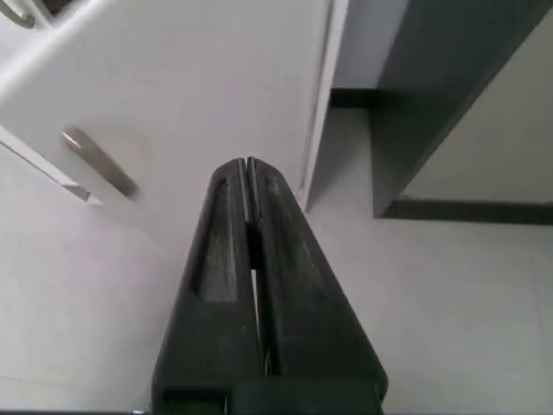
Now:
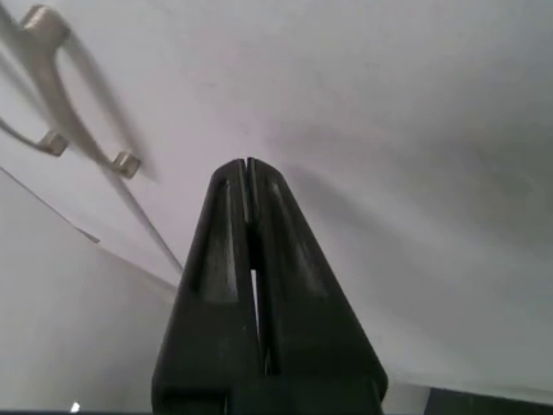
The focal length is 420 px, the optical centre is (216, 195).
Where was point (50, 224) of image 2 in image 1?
[45, 207]
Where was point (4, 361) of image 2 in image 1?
[51, 320]
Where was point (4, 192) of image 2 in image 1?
out of view
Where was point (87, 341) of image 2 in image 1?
[110, 279]
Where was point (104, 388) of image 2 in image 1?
[136, 306]
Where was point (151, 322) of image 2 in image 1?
[154, 246]
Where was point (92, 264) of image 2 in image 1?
[91, 223]
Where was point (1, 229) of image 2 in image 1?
[7, 227]
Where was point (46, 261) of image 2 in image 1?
[54, 235]
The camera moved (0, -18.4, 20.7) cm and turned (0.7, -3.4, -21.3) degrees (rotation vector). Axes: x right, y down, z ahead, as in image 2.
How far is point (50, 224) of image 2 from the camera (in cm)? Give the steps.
Same point in image 1: (45, 207)
Lens distortion: small
Corrected for the turn = (45, 207) rotated by (-0.7, 3.4, 21.3) degrees = (79, 155)
Parallax in y = 155 - 224 = -69 px
Pixels from centre = 155 - 195 = -40 px
Depth = (focal length × move down - pixels from centre × move ahead) / parallax = (420 × (-18.4) - (-40) × 20.7) / (-69) = (-7728 - (-828)) / (-69) = -6900 / (-69) = 100.0 cm
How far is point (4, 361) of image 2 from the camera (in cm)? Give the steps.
Same point in image 1: (51, 320)
Lens distortion: small
Corrected for the turn = (51, 320) rotated by (-0.7, 3.4, 21.3) degrees = (44, 260)
Parallax in y = 260 - 361 = -101 px
Pixels from centre = 260 - 195 = 65 px
Depth = (focal length × move down - pixels from centre × move ahead) / parallax = (420 × (-18.4) - 65 × 20.7) / (-101) = (-7728 - 1345.5) / (-101) = -9073.5 / (-101) = 89.8 cm
